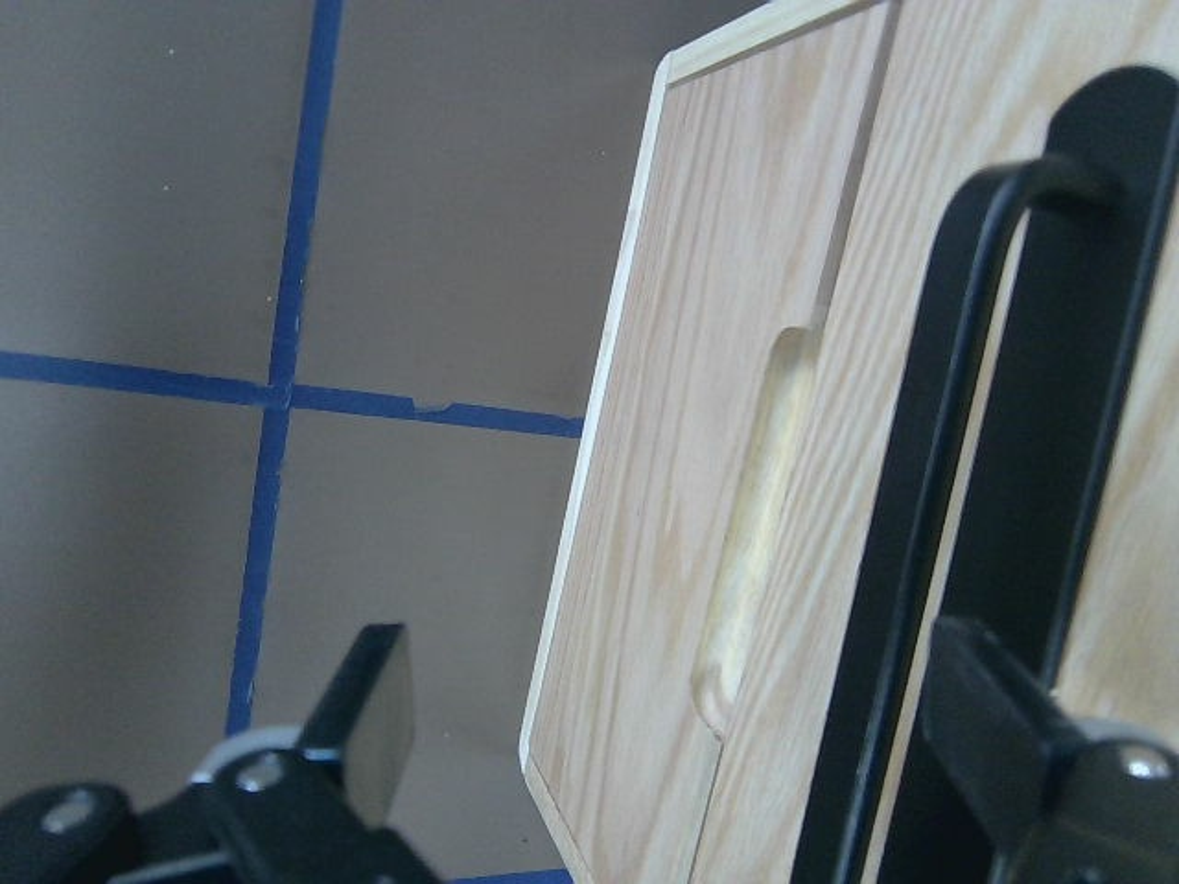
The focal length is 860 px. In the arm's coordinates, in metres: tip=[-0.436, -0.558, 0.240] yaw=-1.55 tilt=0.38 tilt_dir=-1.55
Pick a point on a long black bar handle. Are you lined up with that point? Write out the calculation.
Long black bar handle: pixel (920, 555)
Going straight down, the gripper lands at: (442, 427)
Gap right in the picture ≈ 0.041 m
Gap up in the picture ≈ 0.018 m (measured in the arm's xy plane; from this camera angle, the point appears below the landing spot)
Picture right, in the arm's axes = (cos(yaw), sin(yaw)) = (cos(-1.55), sin(-1.55)) = (0.021, -1.000)
Picture up, in the arm's axes = (-sin(yaw), cos(yaw)) = (1.000, 0.021)
Move = gap right × picture right + gap up × picture up = 0.041 × (0.021, -1.000) + 0.018 × (1.000, 0.021) = (0.019, -0.041) m
Goal = tip + move = (-0.436, -0.558) + (0.019, -0.041) = (-0.417, -0.599) m
Distance to move = √(0.019² + (-0.041)²) = 0.045 m
Lined up (within 0.02 m)? 0.045 ≥ 0.02, so no
